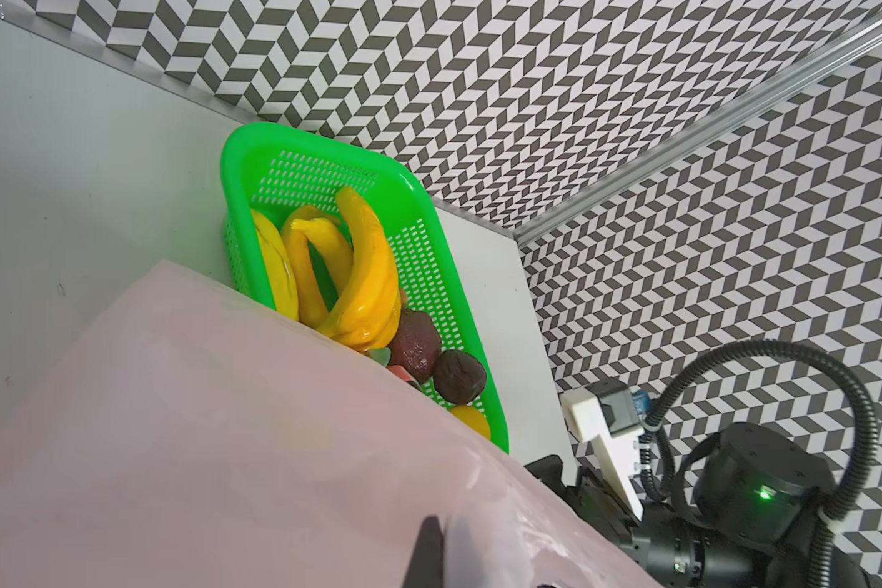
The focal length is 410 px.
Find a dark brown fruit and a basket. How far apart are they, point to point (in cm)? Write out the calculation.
Dark brown fruit: pixel (461, 377), depth: about 45.7 cm
Basket: pixel (287, 169), depth: about 42.4 cm
Difference in the image plane: about 27.1 cm
Depth difference = 45.7 - 42.4 = 3.3 cm
Total distance = sqrt(difference in the image plane^2 + depth difference^2) = sqrt(27.1^2 + 3.3^2) = 27.3 cm
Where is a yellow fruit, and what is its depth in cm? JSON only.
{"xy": [287, 284], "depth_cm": 40.6}
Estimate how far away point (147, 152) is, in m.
0.403
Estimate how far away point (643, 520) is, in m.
0.312
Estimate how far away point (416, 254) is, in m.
0.534
